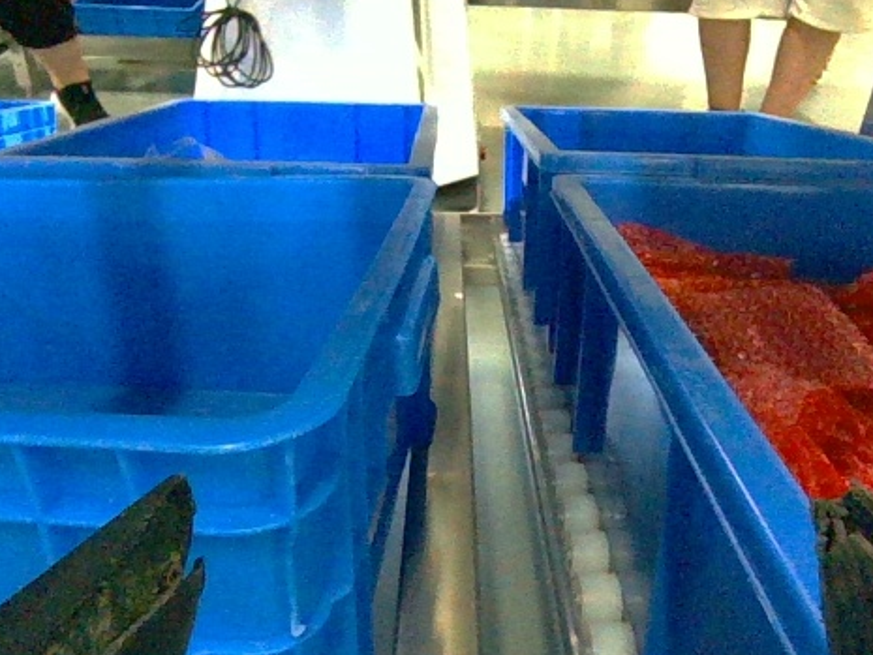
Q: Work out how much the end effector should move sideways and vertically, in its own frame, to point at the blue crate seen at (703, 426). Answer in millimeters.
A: Right by 69 mm and down by 68 mm
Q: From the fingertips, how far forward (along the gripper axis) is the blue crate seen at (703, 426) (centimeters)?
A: 10.3 cm
